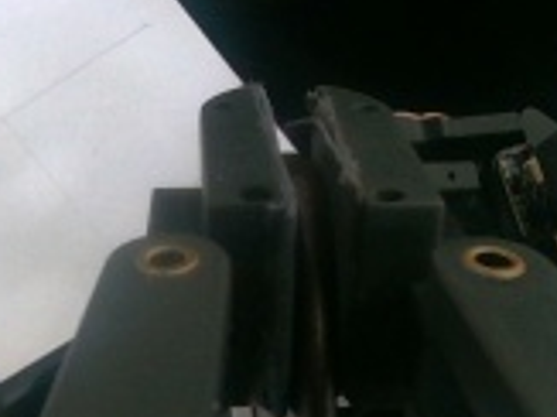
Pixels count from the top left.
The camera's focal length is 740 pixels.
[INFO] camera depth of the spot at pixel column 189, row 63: 20 in
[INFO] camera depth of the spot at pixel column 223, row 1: 44 in
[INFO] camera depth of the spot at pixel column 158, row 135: 17 in
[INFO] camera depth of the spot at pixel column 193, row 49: 21 in
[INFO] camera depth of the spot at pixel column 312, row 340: 4 in
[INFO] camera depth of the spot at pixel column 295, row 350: 4 in
